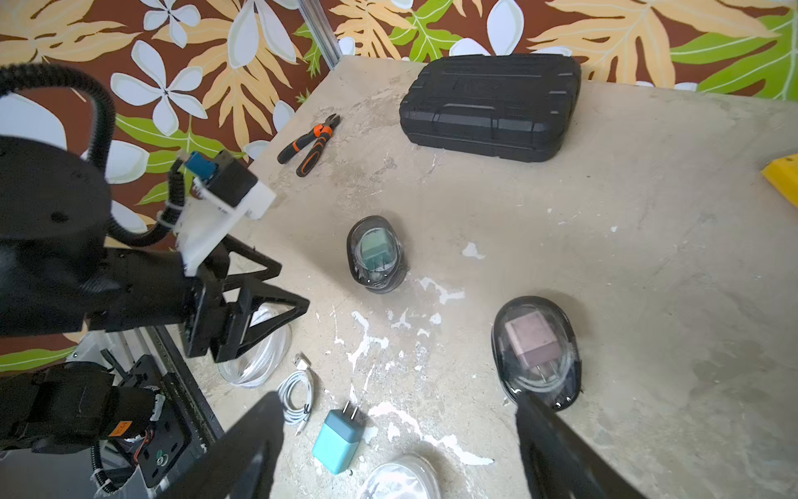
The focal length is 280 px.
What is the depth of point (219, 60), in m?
0.59
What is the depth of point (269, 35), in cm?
64.4
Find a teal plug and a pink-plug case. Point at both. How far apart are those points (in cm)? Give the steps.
Teal plug: at (339, 441), depth ≈ 30.6 cm
Pink-plug case: at (535, 350), depth ≈ 27.9 cm
Gap across the image ≈ 22.6 cm
Depth gap = 30.6 - 27.9 = 2.7 cm
Straight-line distance = sqrt(gap across the image^2 + depth gap^2) = sqrt(22.6^2 + 2.7^2) = 22.8 cm
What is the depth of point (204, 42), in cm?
55.9
